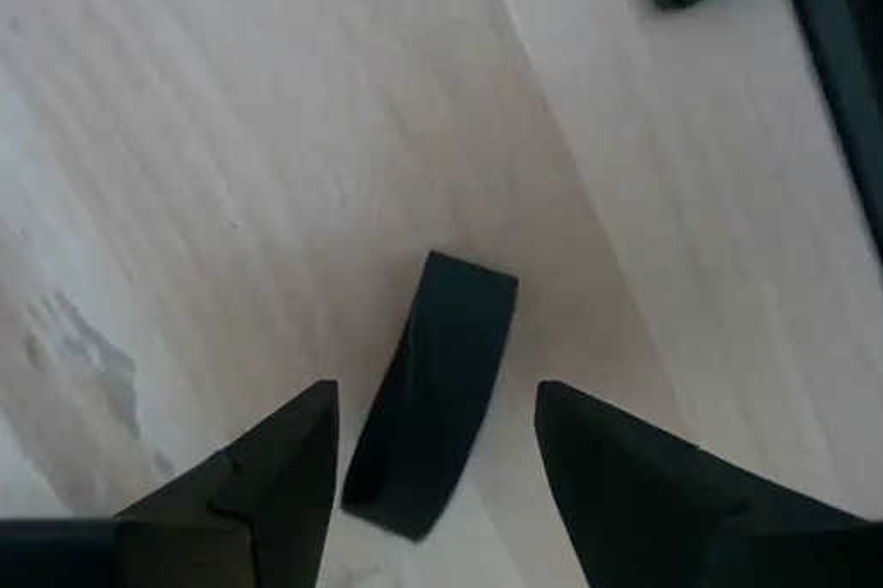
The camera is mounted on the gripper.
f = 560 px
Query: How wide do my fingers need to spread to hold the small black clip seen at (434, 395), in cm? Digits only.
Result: 2.1
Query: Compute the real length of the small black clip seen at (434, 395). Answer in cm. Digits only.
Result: 5.6
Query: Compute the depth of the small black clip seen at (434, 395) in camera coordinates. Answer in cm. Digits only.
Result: 10.7
